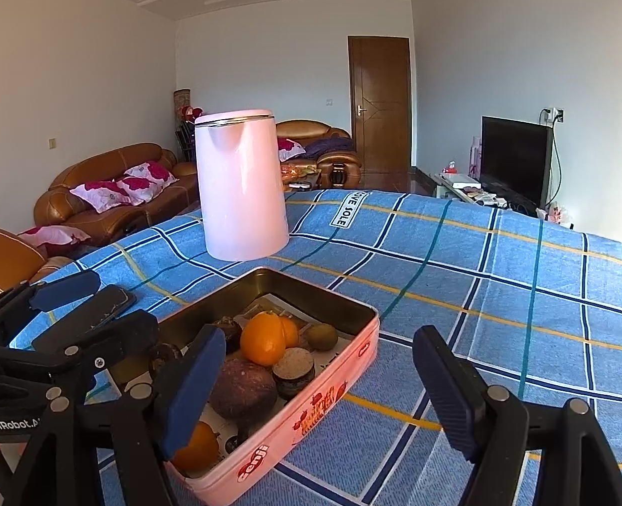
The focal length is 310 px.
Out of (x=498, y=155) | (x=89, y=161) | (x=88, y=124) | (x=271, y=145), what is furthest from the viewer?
(x=88, y=124)

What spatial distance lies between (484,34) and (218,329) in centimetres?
275.3

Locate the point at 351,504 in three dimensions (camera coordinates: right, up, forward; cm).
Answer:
(2.4, -15.3, 14.0)

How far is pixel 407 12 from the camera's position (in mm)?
3253

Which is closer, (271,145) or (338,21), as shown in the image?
(271,145)

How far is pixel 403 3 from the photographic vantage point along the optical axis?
3182mm

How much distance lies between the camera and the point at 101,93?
245.1 cm

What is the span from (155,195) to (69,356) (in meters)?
2.692

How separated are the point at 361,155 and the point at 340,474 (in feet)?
14.663

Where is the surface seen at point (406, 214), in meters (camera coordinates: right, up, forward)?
(0.147, 0.059, 0.459)

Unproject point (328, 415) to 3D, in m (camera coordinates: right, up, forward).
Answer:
(0.012, -0.123, 0.210)

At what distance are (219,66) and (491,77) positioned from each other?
3591 mm

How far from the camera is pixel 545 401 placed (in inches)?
7.05

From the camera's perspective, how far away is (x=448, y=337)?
0.269m

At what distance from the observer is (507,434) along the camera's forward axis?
58 mm

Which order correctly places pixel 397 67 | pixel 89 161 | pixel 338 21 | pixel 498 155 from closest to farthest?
pixel 498 155, pixel 89 161, pixel 338 21, pixel 397 67

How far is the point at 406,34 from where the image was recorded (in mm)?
3428

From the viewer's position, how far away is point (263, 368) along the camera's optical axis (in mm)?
209

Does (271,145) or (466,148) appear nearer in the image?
(271,145)

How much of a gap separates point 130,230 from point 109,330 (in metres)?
2.101

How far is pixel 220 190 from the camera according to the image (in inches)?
16.27

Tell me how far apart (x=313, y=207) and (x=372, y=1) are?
4456mm

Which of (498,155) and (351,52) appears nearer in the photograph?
(498,155)
